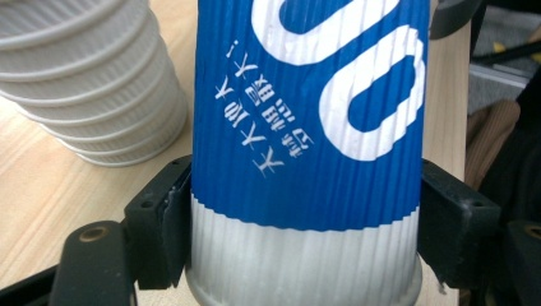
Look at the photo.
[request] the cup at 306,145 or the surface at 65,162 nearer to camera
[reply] the cup at 306,145
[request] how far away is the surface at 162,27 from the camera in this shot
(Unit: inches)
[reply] around 9.2 inches
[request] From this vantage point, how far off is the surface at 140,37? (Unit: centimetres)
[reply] around 12.3 centimetres
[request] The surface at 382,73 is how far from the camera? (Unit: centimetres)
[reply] around 4.8 centimetres
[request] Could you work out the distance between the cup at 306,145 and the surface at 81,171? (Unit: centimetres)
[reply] around 17.2 centimetres
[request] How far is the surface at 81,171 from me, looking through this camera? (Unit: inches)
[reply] around 6.6 inches
